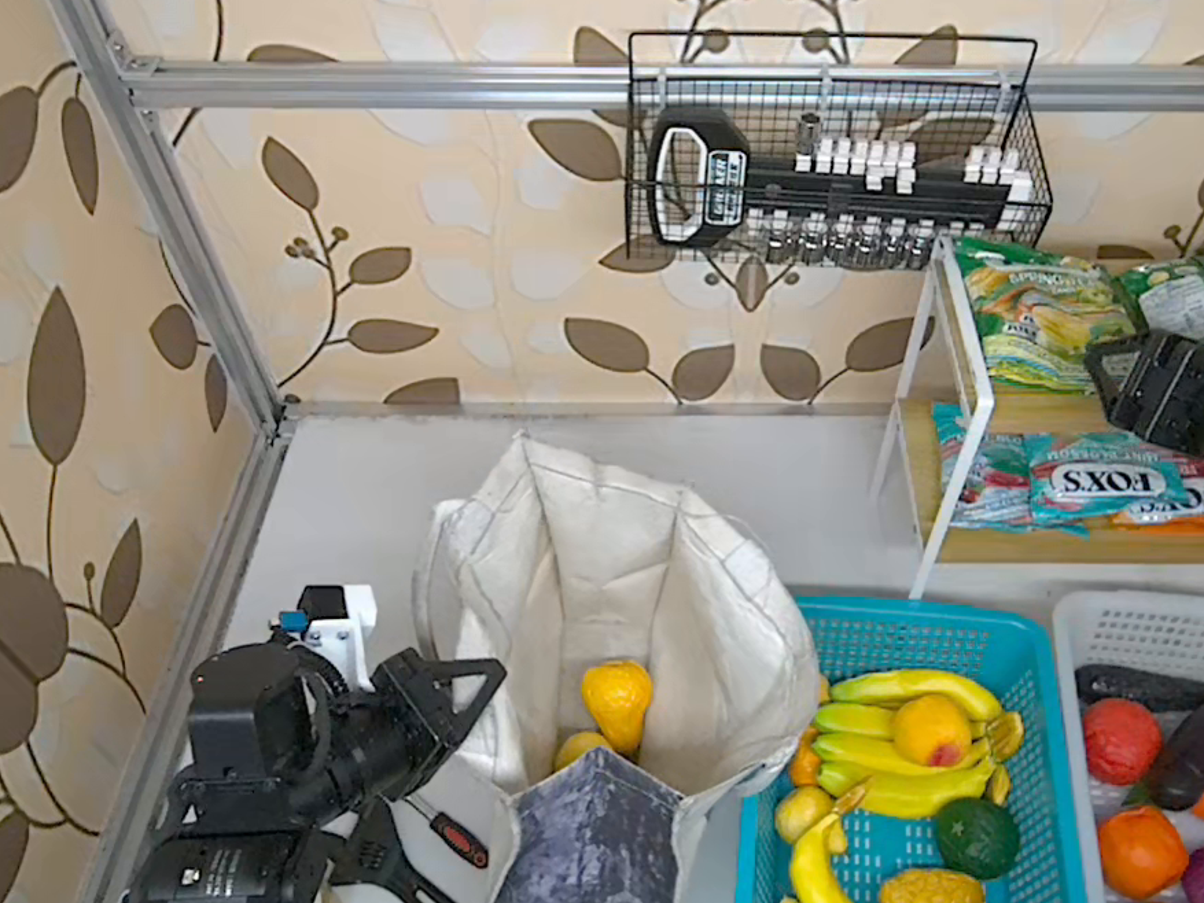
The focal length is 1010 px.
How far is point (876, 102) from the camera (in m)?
0.927
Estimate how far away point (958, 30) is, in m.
0.912
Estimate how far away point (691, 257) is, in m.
1.131
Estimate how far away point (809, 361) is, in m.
1.210
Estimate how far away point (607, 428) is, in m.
1.217
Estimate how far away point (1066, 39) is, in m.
0.916
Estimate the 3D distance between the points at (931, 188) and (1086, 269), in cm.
14.6
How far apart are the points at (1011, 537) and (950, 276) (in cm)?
23.5
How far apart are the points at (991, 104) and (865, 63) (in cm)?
12.2
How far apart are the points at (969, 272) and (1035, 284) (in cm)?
5.4
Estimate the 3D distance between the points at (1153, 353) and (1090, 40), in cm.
44.6
